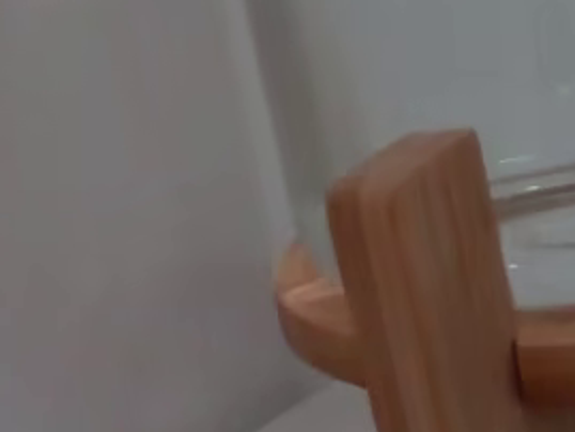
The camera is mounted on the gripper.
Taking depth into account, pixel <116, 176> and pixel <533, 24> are 21.8 cm apart.
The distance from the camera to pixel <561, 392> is 24.1 cm.
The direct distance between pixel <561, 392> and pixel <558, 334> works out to 1.0 cm.
